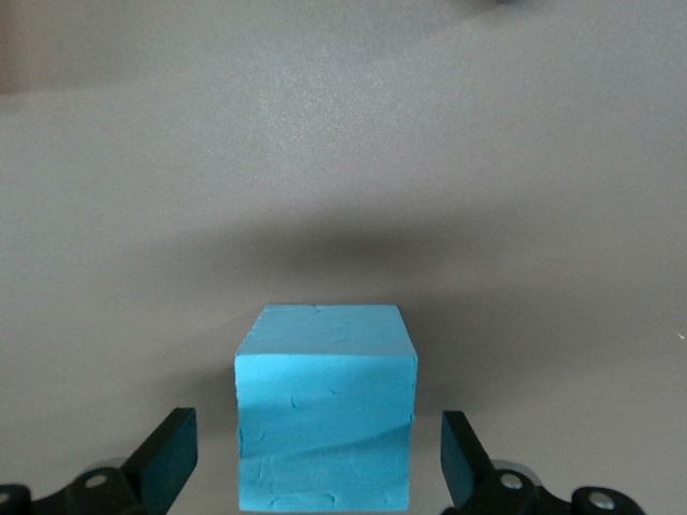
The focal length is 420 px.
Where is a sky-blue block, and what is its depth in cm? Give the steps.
Position in the image: (327, 372)
Opposite edges: (238, 408), (412, 408)
Size in the image = 412 - 238 = 174 px
Physical size ~ 5.7 cm
Depth = focal length * physical size / size in the image = 420 * 5.7 / 174 = 13.8 cm
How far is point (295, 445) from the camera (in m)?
0.139
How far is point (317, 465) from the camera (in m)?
0.140
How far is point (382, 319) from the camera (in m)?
0.172
